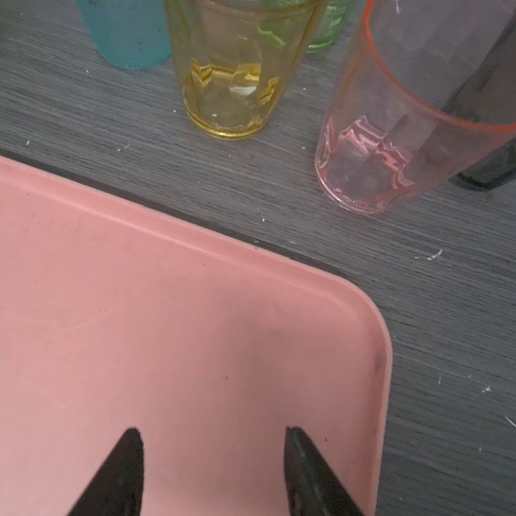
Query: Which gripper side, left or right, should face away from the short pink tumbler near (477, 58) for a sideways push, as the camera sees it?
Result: left
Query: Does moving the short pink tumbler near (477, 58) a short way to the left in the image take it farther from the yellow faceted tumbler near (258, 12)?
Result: no
